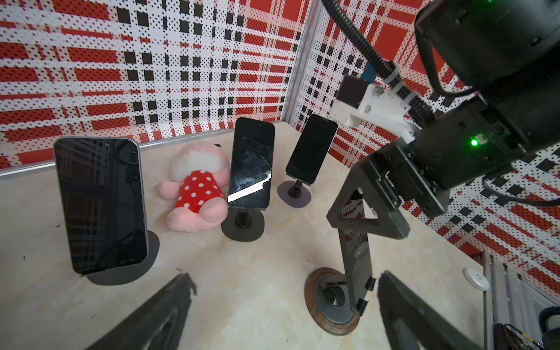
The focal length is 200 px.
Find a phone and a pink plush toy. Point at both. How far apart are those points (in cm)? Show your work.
Phone: at (98, 163), depth ≈ 21.5 cm
Pink plush toy: at (199, 164), depth ≈ 36.5 cm
Difference across the image ≈ 4.6 cm
Depth difference = 36.5 − 21.5 = 15.0 cm
Straight-line distance = √(difference across the image² + depth difference²) = √(4.6² + 15.0²) = 15.7 cm
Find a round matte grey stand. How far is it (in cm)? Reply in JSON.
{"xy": [117, 276], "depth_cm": 26.8}
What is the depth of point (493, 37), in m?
0.11
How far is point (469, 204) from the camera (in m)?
0.51
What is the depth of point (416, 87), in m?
0.52
